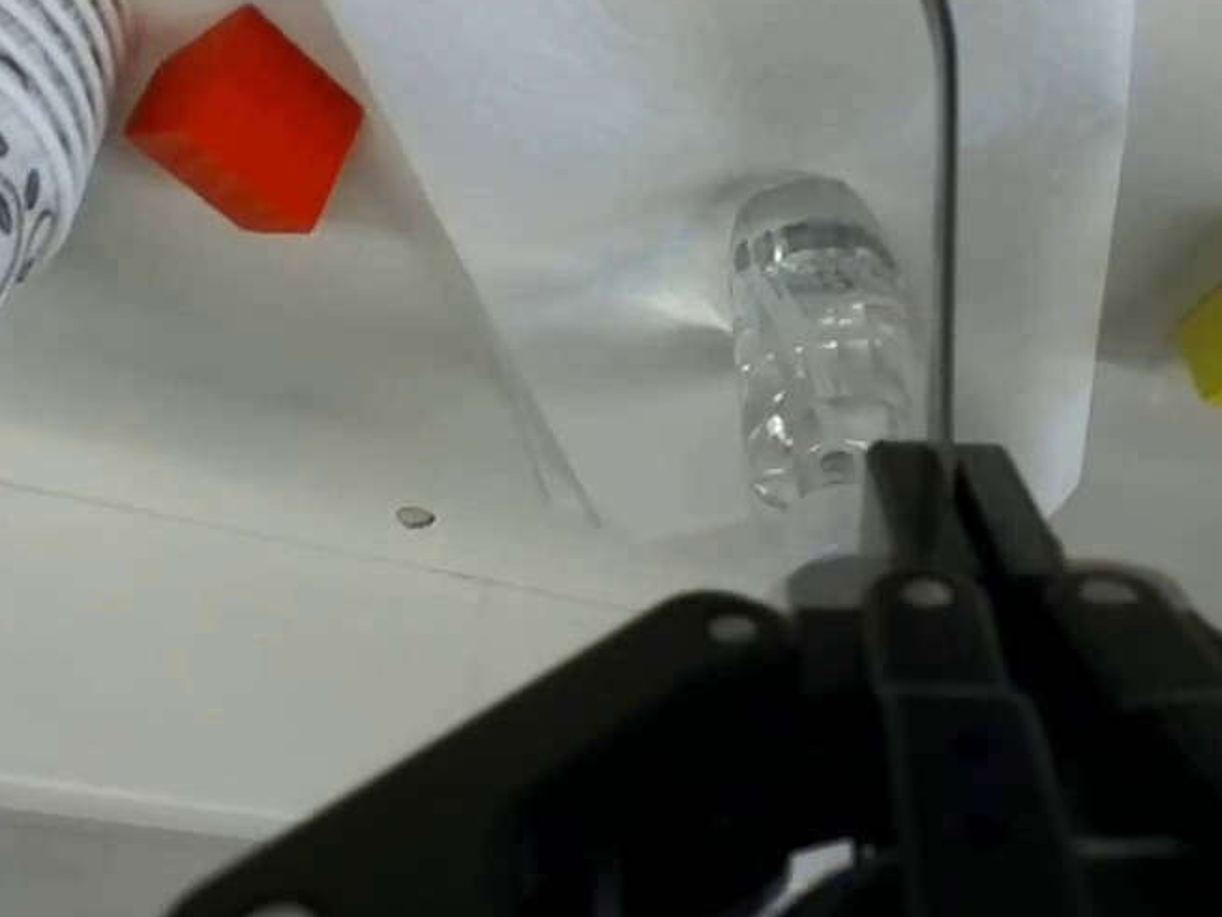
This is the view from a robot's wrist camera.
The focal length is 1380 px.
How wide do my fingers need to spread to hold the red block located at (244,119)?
About 48mm, judging by the image.
